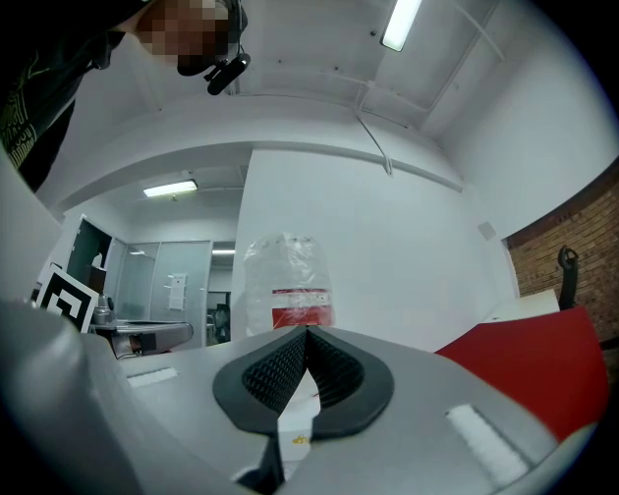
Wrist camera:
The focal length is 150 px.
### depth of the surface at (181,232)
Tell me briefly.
The surface at (181,232) is at a depth of 2.375 m.

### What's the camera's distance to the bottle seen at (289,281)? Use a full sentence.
By my estimate, the bottle seen at (289,281) is 0.336 m from the camera.

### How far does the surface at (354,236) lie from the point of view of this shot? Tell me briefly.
The depth of the surface at (354,236) is 0.738 m.

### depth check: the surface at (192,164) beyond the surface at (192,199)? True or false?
False

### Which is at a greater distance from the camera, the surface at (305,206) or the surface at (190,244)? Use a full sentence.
Of the surface at (305,206) and the surface at (190,244), the camera is farther from the surface at (190,244).

